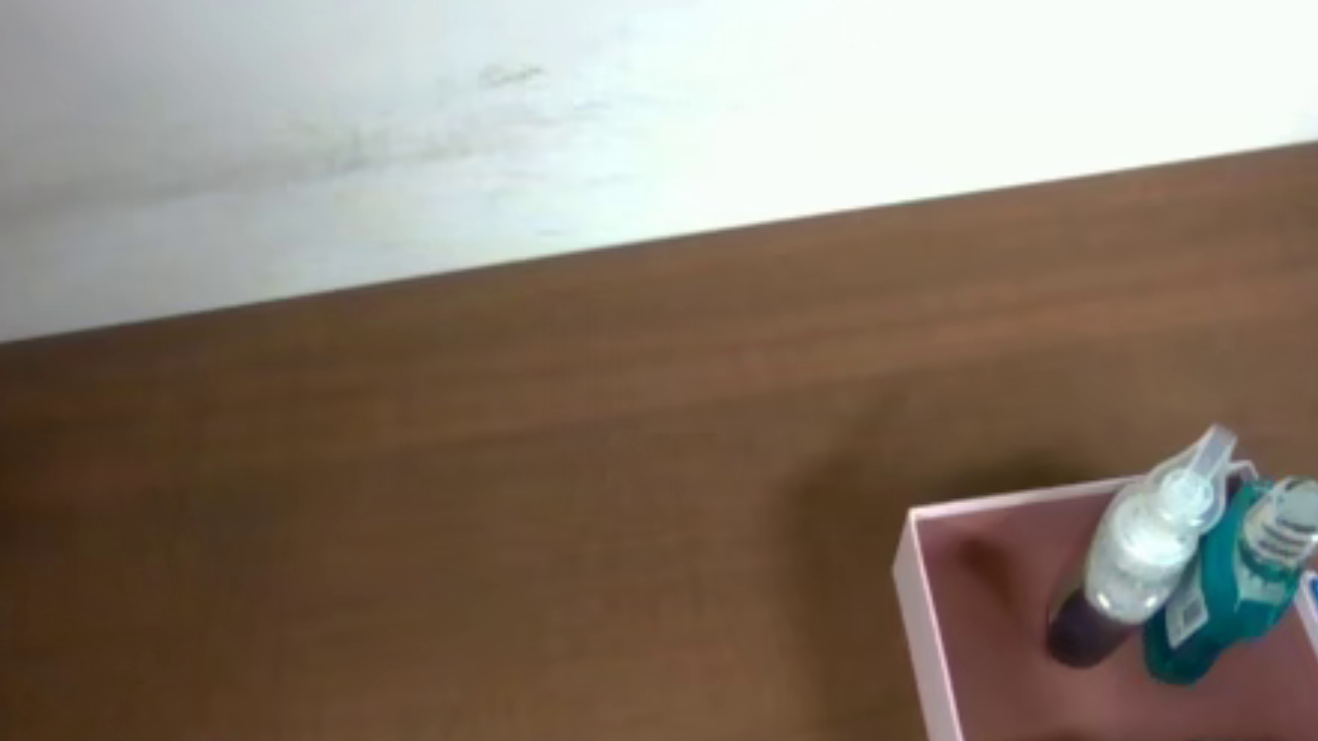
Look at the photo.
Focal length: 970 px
Question: Give the depth of the blue mouthwash bottle located at (1238, 587) relative to the camera. Report lengths in millimeters. No need to be exact. Use a full sentence.
Answer: Measured from the camera, the blue mouthwash bottle located at (1238, 587) is 457mm away.

Question: The blue mouthwash bottle located at (1238, 587) width (millimeters)? No need to be exact. Use a full sentence.
Answer: Width-wise, the blue mouthwash bottle located at (1238, 587) comes in at 45mm.

